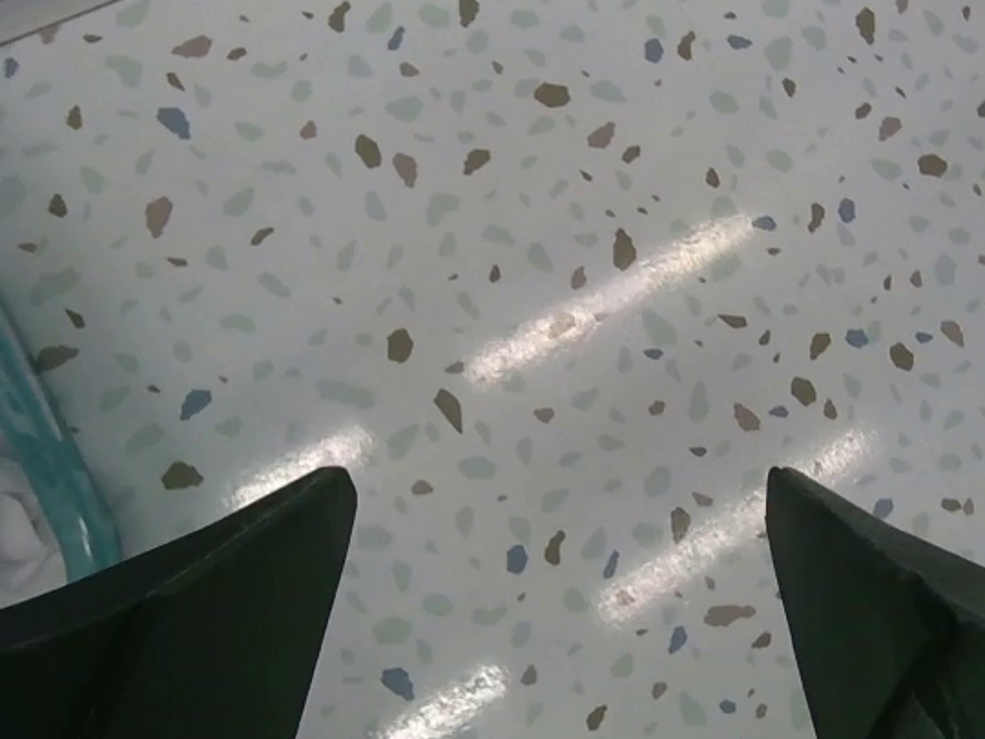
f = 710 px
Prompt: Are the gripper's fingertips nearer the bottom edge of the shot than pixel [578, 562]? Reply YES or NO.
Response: NO

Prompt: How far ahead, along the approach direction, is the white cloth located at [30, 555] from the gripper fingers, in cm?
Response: 7.3 centimeters

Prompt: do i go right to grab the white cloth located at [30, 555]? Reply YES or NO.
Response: NO

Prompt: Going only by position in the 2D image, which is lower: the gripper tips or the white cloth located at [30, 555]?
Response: the white cloth located at [30, 555]

